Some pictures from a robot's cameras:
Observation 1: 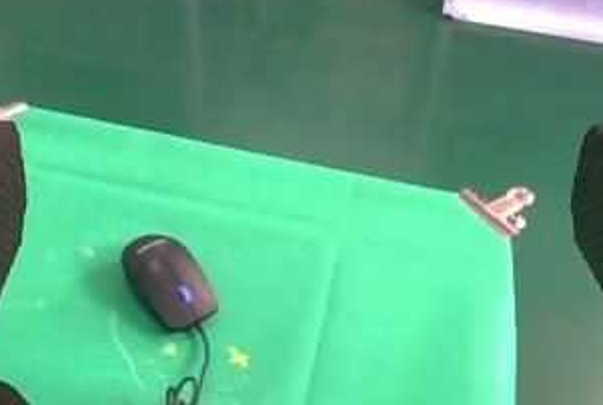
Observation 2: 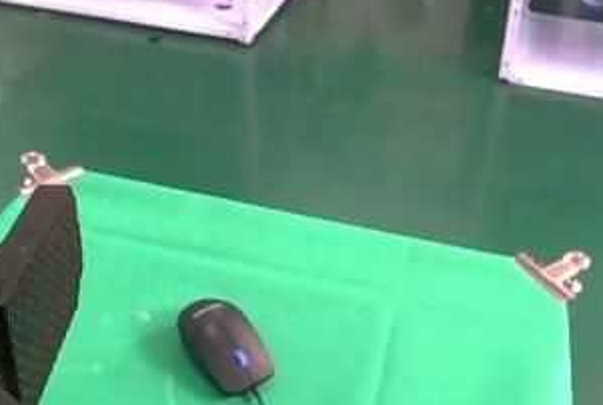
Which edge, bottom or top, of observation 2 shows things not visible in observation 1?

Top.

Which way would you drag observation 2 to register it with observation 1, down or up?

Up.

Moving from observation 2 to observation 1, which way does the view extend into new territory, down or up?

Down.

